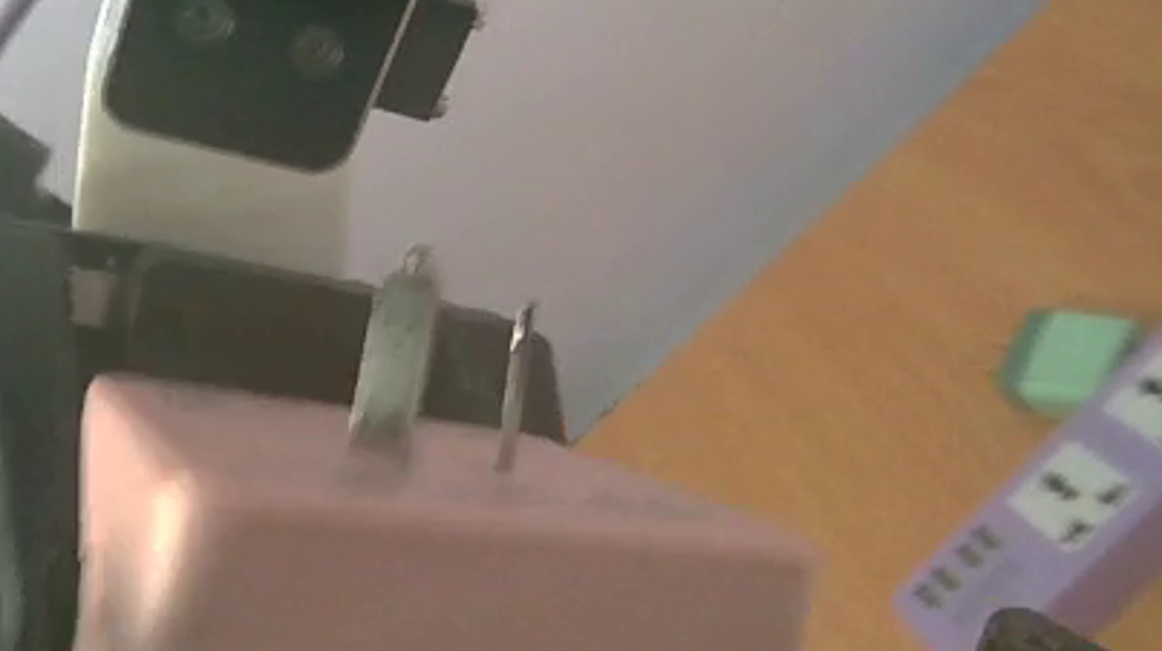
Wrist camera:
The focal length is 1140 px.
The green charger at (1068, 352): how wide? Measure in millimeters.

Roughly 42 millimeters.

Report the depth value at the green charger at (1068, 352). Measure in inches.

Around 17.7 inches.

